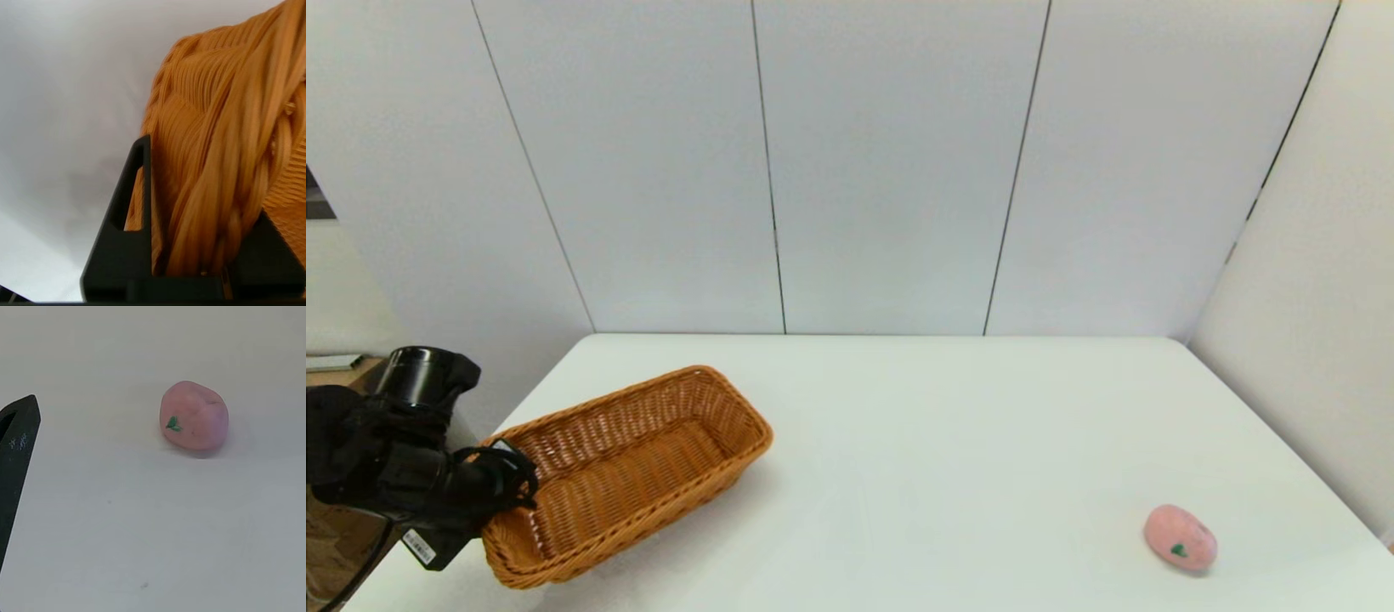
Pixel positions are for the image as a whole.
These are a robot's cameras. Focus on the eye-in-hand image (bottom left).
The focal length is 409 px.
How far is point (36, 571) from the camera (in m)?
0.262
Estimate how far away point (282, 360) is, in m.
0.434
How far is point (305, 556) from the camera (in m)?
0.266
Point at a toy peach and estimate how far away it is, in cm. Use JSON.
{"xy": [194, 416], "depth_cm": 31.5}
